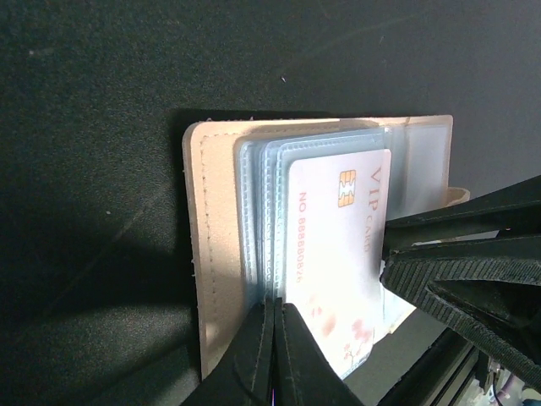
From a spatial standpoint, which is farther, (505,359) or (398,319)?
(398,319)

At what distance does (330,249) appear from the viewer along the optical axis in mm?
104

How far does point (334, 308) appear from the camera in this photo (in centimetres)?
11.2

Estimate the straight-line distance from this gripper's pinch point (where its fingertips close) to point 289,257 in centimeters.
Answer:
1.9

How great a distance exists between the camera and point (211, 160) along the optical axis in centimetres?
7.9

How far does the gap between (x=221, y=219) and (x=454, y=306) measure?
0.092m

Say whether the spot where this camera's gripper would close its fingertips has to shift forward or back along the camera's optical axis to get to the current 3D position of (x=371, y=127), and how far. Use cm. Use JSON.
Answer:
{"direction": "forward", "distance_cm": 3.0}

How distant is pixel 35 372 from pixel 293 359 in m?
0.051

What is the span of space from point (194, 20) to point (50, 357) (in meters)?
0.079

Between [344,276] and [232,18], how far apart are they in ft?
0.276

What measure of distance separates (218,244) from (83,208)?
31 millimetres

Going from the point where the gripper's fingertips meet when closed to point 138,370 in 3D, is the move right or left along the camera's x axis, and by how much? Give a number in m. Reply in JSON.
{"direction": "left", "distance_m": 0.033}

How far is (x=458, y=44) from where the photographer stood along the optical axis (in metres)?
0.178

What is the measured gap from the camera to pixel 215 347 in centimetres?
8.9

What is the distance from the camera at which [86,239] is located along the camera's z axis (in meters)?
0.067

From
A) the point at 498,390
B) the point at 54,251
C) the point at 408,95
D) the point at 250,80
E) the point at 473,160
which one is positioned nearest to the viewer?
the point at 54,251

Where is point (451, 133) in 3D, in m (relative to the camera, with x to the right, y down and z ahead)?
(0.097, -0.039, 0.176)

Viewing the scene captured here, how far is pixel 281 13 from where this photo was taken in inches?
3.64

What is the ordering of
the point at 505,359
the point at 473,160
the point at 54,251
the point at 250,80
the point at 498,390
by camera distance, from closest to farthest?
the point at 54,251 < the point at 250,80 < the point at 505,359 < the point at 473,160 < the point at 498,390

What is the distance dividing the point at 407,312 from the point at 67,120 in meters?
0.165

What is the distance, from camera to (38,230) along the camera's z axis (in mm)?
61

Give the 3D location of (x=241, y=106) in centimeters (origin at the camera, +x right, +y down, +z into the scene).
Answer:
(-0.8, -2.6, 8.8)

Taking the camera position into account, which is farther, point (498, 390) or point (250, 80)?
point (498, 390)

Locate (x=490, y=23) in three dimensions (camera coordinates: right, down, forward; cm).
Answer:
(13.8, -11.4, 20.6)

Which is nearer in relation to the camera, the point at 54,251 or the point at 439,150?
the point at 54,251

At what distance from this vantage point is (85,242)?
6.7cm

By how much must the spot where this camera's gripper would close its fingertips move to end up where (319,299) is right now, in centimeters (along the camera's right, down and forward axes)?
(1.4, -0.4, 0.9)
